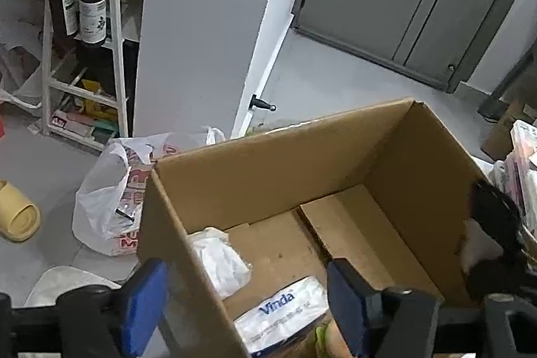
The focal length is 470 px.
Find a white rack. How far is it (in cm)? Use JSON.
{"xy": [119, 54], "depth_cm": 98.0}
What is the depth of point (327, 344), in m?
0.254
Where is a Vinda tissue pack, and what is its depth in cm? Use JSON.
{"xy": [285, 312], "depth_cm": 21.0}
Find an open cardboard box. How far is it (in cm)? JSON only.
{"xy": [417, 178], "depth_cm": 33.3}
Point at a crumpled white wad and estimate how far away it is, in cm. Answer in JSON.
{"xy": [218, 255], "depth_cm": 27.2}
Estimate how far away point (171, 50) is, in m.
0.971
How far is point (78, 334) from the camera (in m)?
0.080
